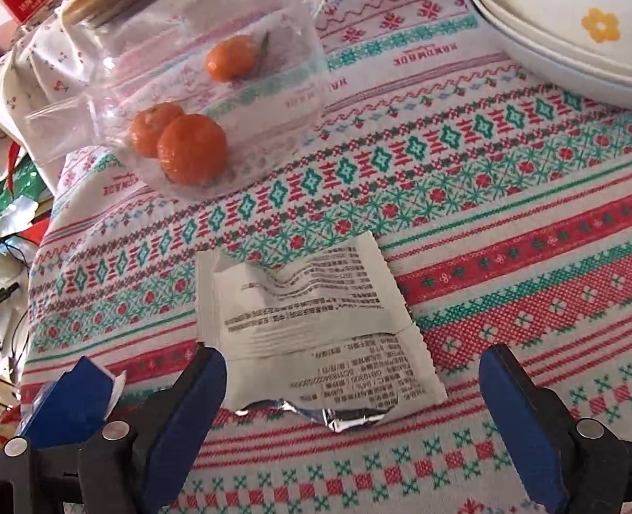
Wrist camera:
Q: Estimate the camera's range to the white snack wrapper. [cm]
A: 14.2 cm
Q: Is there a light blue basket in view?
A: no
